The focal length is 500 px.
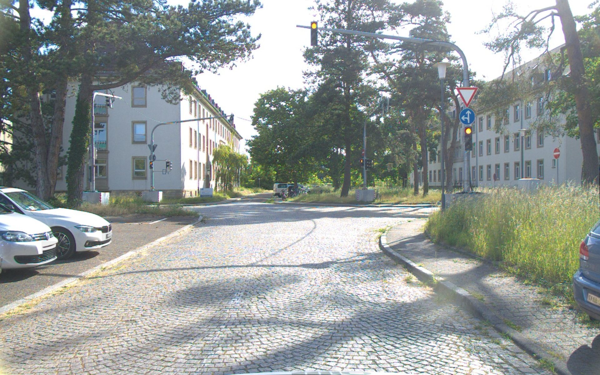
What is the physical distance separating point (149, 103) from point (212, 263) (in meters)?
44.5

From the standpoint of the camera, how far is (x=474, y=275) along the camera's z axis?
814 centimetres

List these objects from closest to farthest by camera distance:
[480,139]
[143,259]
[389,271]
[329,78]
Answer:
[389,271]
[143,259]
[329,78]
[480,139]

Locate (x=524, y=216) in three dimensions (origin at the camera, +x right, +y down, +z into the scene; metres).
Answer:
(4.28, 0.59, 9.80)

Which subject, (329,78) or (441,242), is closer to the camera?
(441,242)

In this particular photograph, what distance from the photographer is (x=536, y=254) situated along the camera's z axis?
26.6ft

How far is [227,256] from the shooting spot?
11.3m

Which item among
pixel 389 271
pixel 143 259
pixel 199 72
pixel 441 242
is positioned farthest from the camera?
pixel 199 72

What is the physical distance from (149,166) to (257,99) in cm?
1648

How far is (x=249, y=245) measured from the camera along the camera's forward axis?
1303 cm

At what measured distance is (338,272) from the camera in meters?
9.06

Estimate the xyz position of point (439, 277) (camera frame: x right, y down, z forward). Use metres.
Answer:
(2.11, 1.39, 7.92)

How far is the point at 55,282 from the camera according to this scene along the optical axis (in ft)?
27.9

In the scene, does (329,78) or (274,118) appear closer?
(329,78)

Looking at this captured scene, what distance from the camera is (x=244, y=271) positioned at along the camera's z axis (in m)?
9.05

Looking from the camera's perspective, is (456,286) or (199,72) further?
(199,72)

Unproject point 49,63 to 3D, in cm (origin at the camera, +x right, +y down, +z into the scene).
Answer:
(-950, -428, 1880)

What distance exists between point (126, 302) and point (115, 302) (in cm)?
21

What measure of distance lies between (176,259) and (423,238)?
695 centimetres

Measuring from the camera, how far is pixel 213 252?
11.9 m

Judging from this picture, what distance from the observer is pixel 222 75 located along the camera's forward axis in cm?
2310

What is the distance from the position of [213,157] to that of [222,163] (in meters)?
1.44

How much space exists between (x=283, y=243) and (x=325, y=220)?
8.87 metres
